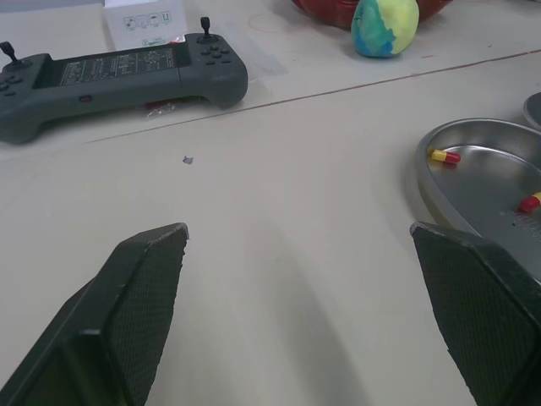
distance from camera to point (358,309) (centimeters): 16
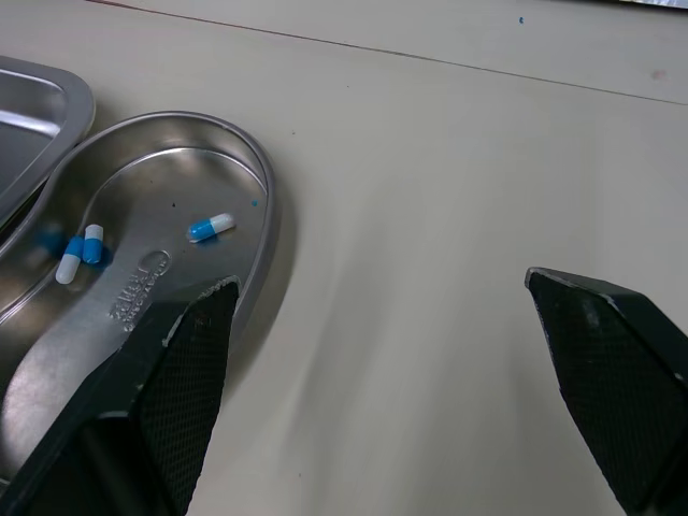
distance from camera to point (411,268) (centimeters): 18
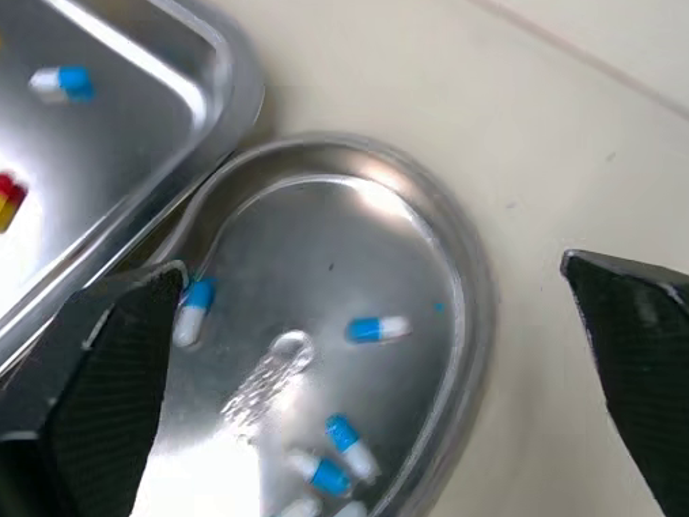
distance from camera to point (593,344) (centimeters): 9
